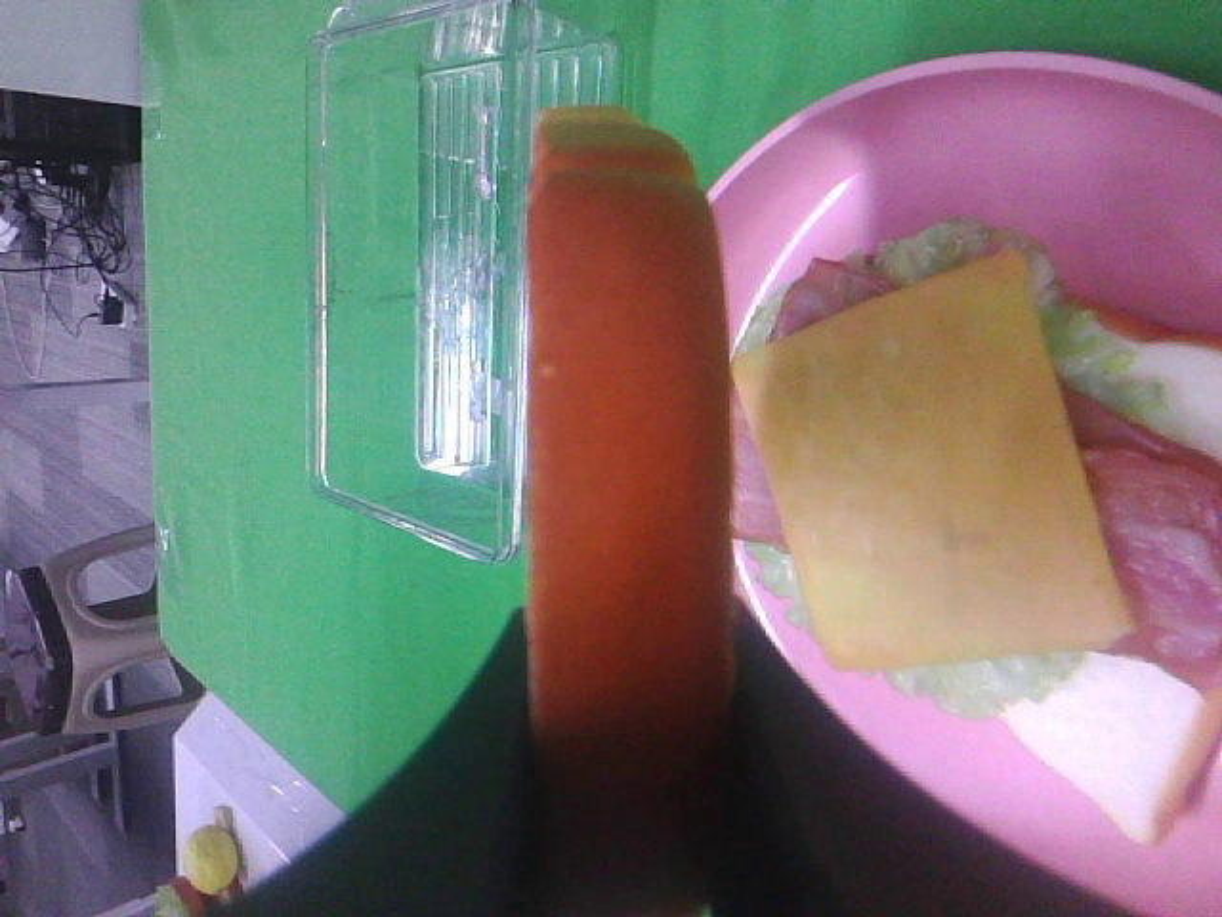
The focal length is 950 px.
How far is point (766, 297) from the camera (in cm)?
28.2
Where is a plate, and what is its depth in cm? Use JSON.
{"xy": [1089, 153], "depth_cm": 21.5}
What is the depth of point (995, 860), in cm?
6.6
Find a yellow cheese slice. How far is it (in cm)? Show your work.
Location: (940, 520)
Edge pixels: (874, 301), (979, 658)
Apparent size = √((979 − 874)² + (658 − 301)²) = 372 px
True size ≈ 8.7 cm
Distance from the camera = focal length × true size ÷ apparent size = 950 × 8.7 ÷ 372 = 22.2 cm
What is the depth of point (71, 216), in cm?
314.2
